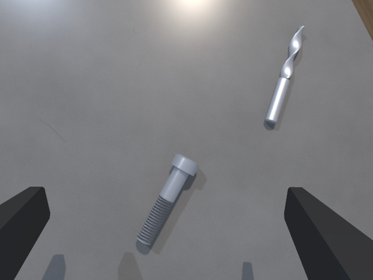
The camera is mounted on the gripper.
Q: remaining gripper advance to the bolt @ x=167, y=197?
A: 0.036 m
